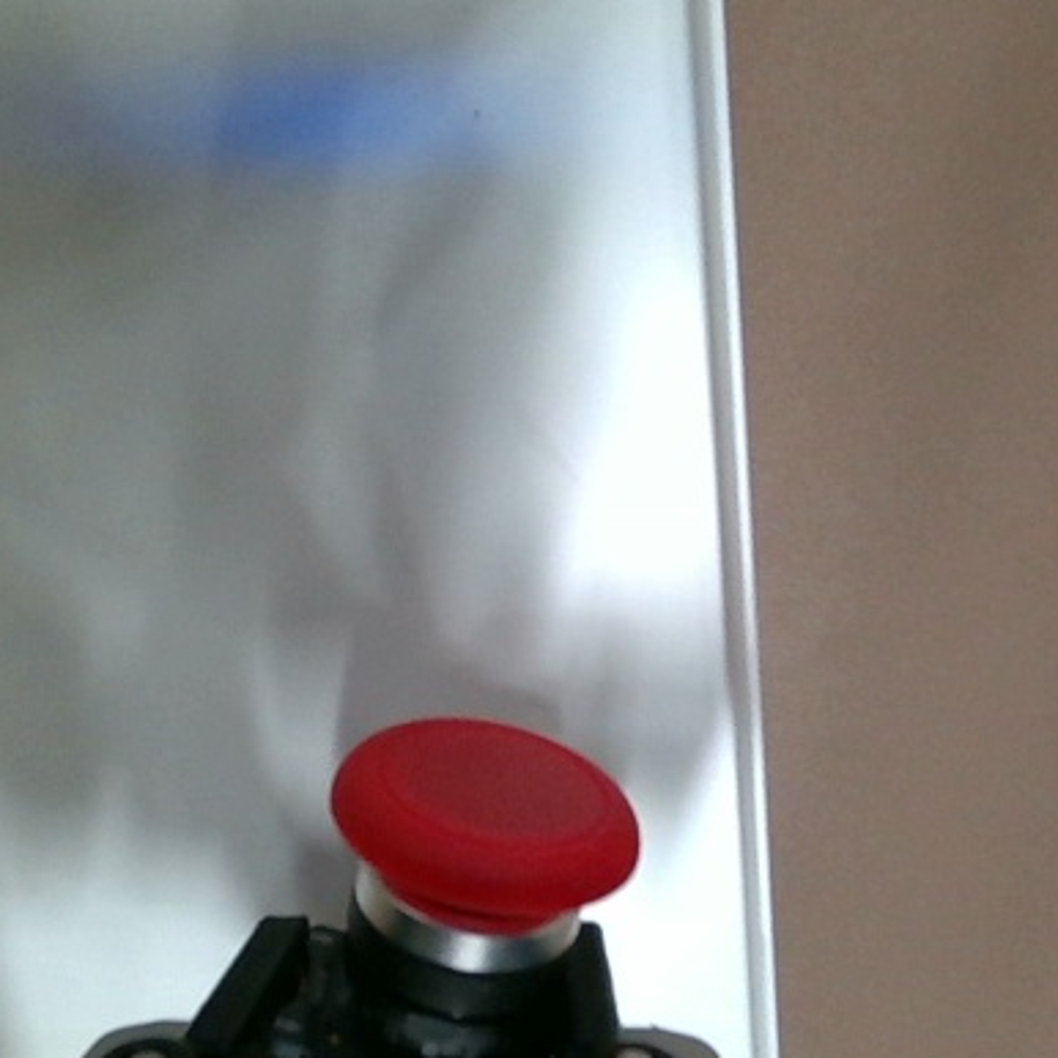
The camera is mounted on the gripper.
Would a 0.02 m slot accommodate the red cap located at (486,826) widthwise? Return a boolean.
False
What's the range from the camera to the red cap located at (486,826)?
~0.128 m.
